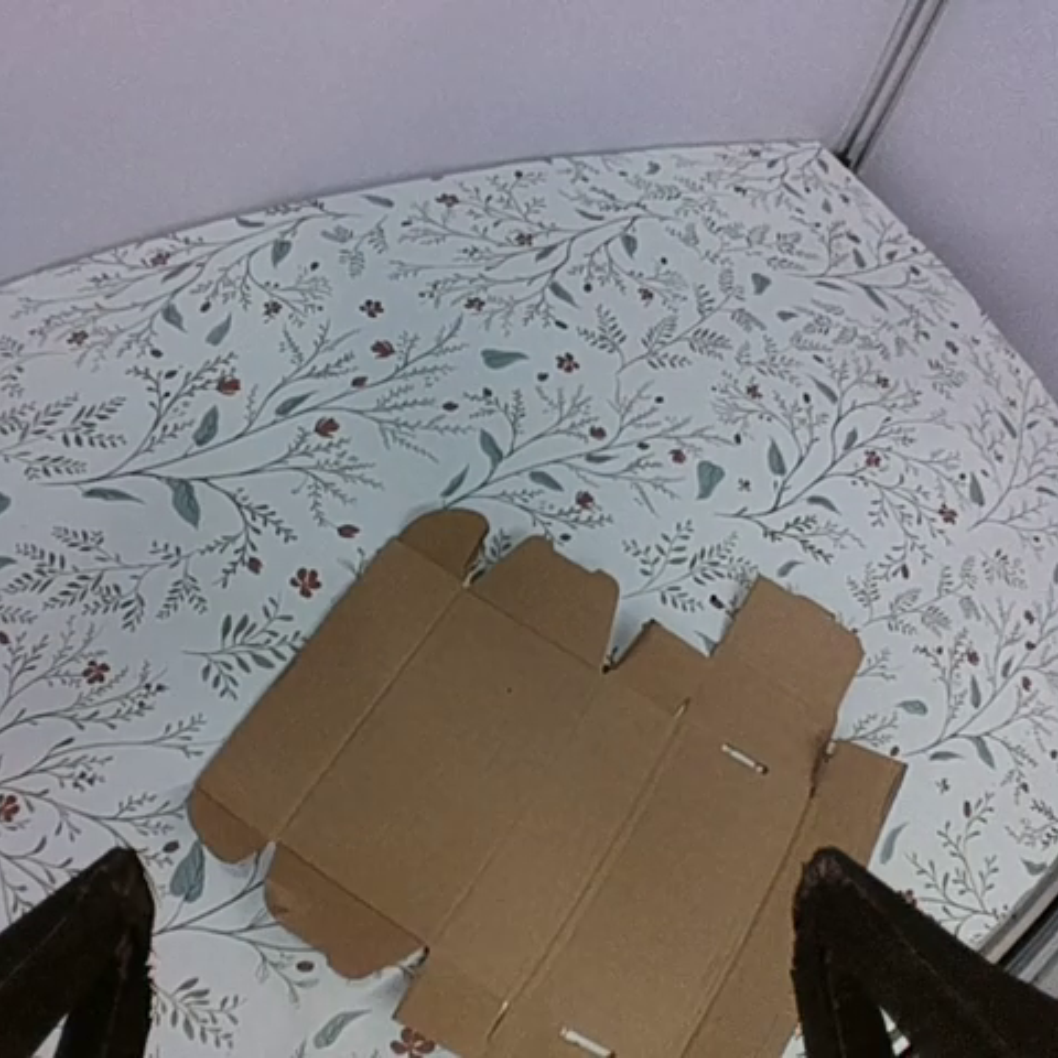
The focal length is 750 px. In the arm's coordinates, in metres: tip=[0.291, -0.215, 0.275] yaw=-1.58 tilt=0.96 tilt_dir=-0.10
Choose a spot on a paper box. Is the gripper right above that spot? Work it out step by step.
Paper box: at (545, 796)
Where the gripper would land: (395, 907)
Gap right in the image ≈ 0.074 m
Gap up in the image ≈ 0.058 m
Image right, in the arm's axes = (cos(yaw), sin(yaw)) = (cos(-1.58), sin(-1.58)) = (-0.009, -1.000)
Image up, in the arm's axes = (-sin(yaw), cos(yaw)) = (1.000, -0.009)
Move = gap right × image right + gap up × image up = 0.074 × (-0.009, -1.000) + 0.058 × (1.000, -0.009) = (0.057, -0.075) m
New position = tip + move = (0.291, -0.215) + (0.057, -0.075) = (0.348, -0.290) m
Distance to move = √(0.057² + (-0.075)²) = 0.094 m
Lined up (within 0.02 m)? 0.094 ≥ 0.02, so no
